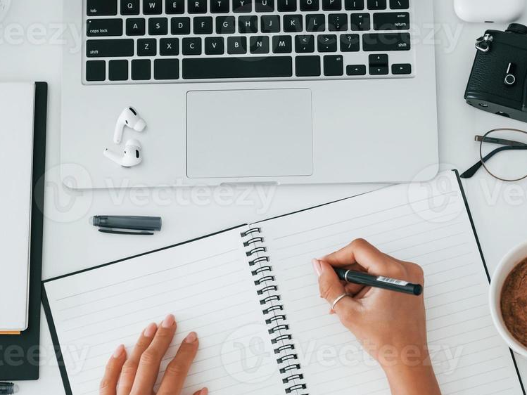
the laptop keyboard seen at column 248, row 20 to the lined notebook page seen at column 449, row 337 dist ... 31.8 cm
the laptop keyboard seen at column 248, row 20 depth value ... 87.5 cm
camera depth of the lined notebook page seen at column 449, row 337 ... 86.0 cm
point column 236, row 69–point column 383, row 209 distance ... 17.3 cm
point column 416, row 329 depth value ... 83.9 cm
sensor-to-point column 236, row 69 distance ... 87.2 cm
